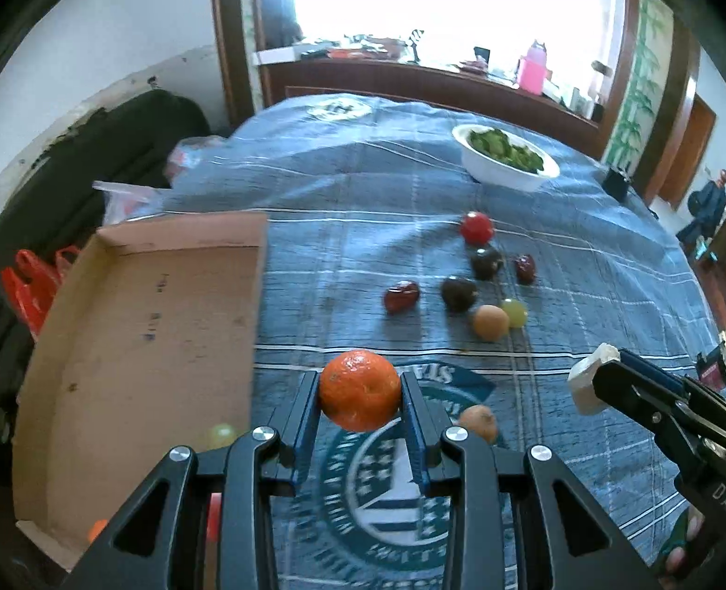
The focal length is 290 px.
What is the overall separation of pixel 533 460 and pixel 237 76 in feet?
5.007

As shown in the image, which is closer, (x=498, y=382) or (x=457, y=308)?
(x=498, y=382)

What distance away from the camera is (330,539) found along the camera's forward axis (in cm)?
11.6

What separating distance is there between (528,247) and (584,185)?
0.296m

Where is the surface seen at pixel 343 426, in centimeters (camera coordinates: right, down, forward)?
(-0.8, 5.1, 10.3)

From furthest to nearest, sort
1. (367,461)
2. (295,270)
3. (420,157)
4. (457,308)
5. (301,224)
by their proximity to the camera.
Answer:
(420,157), (301,224), (295,270), (457,308), (367,461)

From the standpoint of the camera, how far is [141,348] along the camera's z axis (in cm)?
17.1

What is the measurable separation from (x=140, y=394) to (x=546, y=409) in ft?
0.957

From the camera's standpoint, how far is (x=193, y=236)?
9.20 inches

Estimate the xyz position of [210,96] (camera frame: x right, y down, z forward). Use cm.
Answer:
(-76.1, -101.1, 103.7)

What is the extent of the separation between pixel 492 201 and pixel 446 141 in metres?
0.147

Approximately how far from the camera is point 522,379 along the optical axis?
7.04 inches

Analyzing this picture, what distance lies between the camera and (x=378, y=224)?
275 mm

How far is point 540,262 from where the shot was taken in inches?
9.93

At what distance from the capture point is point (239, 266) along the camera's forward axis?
23.3 centimetres

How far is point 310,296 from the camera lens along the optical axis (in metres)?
0.219

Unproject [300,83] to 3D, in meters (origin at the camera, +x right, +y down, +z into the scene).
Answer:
(-0.225, -0.775, 0.824)

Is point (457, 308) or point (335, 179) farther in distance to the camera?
point (335, 179)

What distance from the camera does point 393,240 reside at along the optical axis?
257 mm

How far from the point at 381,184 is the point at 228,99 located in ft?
4.139

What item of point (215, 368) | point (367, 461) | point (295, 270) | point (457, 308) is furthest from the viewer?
point (295, 270)

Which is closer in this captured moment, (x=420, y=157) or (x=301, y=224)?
(x=301, y=224)

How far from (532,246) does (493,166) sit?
0.104 m
